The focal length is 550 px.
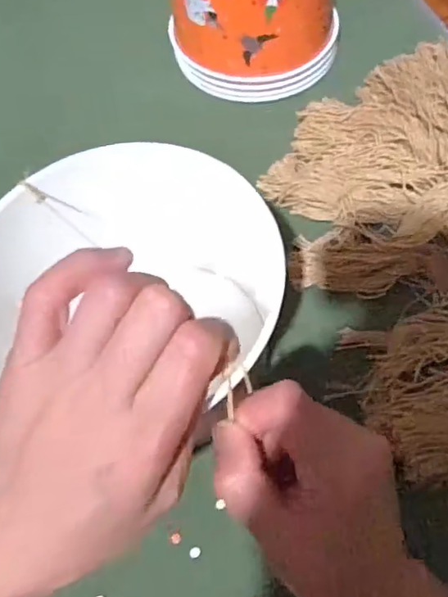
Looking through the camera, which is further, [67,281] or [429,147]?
[429,147]

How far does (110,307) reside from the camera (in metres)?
0.214

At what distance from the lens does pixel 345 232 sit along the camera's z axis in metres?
0.407

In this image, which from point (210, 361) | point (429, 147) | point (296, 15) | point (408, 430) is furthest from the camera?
point (296, 15)

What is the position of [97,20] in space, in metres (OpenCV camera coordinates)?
(-0.155, -0.347, 0.673)

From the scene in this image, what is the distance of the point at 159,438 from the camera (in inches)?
8.22

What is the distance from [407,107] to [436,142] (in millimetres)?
46

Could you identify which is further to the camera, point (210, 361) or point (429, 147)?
point (429, 147)

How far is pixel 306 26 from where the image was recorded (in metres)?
0.450

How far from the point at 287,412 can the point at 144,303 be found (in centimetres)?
8.5

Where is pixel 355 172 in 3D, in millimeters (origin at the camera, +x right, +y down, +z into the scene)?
(103, -99, 410)

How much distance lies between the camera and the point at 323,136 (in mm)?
444

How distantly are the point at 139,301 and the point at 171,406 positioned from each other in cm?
4.0

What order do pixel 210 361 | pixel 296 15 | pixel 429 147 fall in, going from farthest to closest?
pixel 296 15
pixel 429 147
pixel 210 361

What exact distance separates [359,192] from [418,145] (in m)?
0.060

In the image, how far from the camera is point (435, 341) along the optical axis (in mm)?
360

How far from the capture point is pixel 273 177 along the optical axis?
0.437 metres

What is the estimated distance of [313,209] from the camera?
430 mm

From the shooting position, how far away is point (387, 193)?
39.7 centimetres

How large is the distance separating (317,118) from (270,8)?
3.79 inches

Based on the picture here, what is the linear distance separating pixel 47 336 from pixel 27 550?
0.255 feet

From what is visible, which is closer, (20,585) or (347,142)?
(20,585)

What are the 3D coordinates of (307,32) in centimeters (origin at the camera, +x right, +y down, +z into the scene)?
(7.4, -23.6, 45.6)
